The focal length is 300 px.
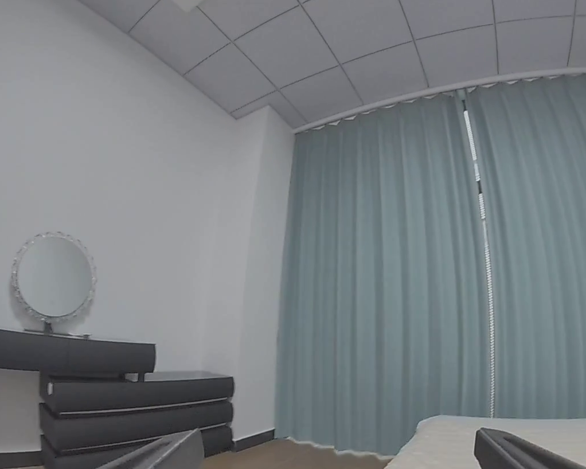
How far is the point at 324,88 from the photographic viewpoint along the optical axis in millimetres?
2555

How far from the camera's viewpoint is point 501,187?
1.794 metres

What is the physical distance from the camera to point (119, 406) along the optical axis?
4.321 feet

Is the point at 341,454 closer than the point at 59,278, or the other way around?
the point at 59,278

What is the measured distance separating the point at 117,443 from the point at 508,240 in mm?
2627

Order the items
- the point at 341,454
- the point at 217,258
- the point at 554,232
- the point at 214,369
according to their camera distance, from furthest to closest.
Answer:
the point at 217,258, the point at 214,369, the point at 341,454, the point at 554,232

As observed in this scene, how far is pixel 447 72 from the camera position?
2.141 metres

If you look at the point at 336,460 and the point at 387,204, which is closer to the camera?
the point at 336,460

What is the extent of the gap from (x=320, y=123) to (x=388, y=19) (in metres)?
1.278

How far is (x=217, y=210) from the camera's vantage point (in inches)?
103.57

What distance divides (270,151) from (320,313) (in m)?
1.522

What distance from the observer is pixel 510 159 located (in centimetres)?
181.9

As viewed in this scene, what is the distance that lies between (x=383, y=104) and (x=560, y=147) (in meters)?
1.546

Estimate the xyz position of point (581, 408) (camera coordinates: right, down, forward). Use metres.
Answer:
(1.677, 0.950, 1.040)

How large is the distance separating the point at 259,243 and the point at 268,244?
0.109 m

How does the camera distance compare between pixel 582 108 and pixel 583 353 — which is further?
pixel 582 108

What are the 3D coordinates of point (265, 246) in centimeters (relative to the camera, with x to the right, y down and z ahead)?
(-22.8, 10.0, 250.1)

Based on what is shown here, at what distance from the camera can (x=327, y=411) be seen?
6.418 ft

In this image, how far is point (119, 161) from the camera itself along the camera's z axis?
1.932 metres

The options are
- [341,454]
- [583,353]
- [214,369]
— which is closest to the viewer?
[583,353]

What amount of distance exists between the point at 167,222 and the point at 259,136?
1.143 meters

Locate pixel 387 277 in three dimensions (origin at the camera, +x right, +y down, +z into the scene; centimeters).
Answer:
(67.6, 30.2, 205.9)

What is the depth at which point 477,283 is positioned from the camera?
1.691 metres
